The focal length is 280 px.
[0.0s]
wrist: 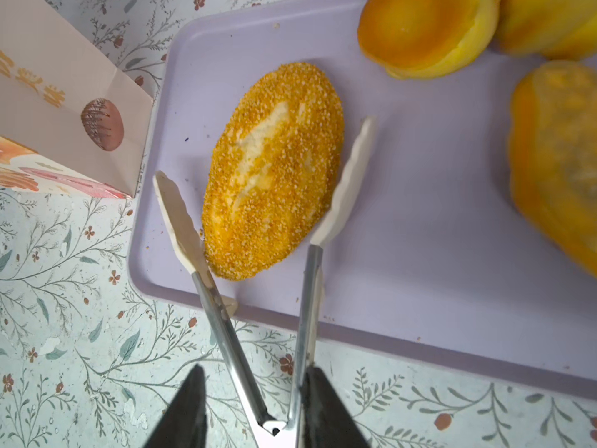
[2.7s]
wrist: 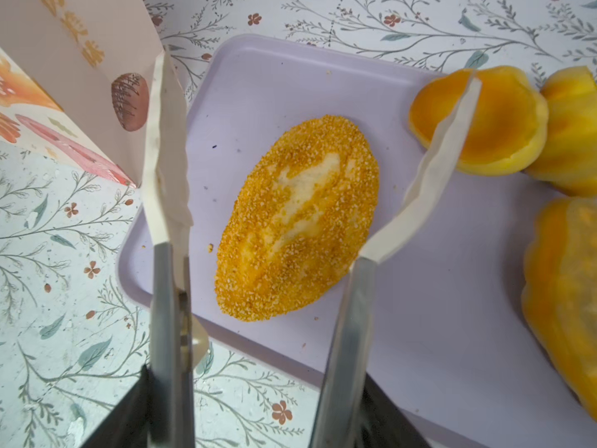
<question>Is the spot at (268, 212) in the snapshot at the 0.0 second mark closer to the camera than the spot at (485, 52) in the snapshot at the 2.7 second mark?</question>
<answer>Yes</answer>
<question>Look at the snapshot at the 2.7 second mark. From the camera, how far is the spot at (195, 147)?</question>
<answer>0.257 metres</answer>
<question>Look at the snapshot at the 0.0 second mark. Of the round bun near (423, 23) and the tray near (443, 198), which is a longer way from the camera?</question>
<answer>The tray</answer>
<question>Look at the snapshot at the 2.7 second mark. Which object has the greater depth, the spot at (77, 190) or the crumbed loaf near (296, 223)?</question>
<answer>The spot at (77, 190)</answer>
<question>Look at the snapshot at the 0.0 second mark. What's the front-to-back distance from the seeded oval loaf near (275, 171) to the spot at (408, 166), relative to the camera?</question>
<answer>0.041 metres</answer>
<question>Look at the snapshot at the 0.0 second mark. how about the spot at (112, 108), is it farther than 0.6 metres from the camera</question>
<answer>No</answer>
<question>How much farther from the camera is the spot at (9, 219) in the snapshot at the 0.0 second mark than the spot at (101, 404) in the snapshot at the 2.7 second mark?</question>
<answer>0.116 metres</answer>
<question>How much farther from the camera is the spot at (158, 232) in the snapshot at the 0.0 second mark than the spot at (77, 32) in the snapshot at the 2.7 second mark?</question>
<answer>0.096 metres</answer>
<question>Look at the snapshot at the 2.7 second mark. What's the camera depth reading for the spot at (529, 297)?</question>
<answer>0.201 metres</answer>
